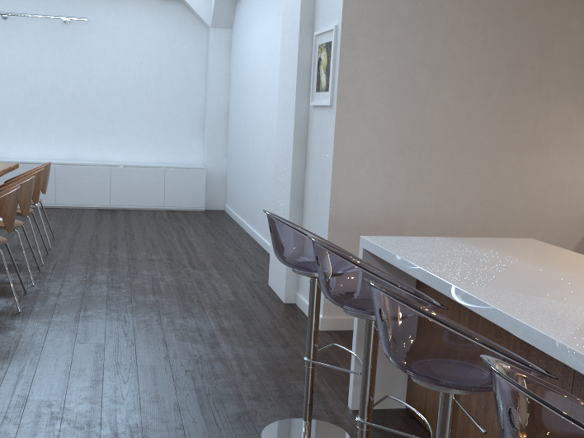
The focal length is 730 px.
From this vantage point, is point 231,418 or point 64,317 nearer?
point 231,418

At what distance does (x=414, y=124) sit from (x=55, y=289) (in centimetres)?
296

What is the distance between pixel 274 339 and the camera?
4.63 meters

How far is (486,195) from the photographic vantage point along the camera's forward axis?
5028mm

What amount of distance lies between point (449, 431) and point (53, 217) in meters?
7.99

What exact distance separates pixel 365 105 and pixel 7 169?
13.6ft

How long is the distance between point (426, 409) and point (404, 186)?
1855 millimetres

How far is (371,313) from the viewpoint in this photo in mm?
2326

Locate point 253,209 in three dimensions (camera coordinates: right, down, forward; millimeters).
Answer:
(-444, -104, 8441)

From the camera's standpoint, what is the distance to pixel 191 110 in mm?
10583

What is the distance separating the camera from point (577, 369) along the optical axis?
186 centimetres

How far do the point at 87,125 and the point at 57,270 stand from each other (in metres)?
4.52

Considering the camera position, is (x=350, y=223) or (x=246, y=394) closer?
(x=246, y=394)

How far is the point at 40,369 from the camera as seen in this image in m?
3.86

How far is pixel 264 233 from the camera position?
7.82 meters

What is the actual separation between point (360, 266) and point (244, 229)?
22.1 ft

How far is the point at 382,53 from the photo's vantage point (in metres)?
4.71

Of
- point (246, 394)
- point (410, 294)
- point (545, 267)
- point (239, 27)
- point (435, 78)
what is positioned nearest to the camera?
point (410, 294)

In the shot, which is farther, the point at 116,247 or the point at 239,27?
the point at 239,27

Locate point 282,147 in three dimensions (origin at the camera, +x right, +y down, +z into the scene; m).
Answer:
(-0.08, -0.56, 5.71)

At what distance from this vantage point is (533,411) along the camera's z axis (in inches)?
45.0

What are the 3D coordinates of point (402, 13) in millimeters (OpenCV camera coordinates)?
(692, -1294, 4702)

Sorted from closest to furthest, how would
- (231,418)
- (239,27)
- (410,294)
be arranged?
1. (410,294)
2. (231,418)
3. (239,27)
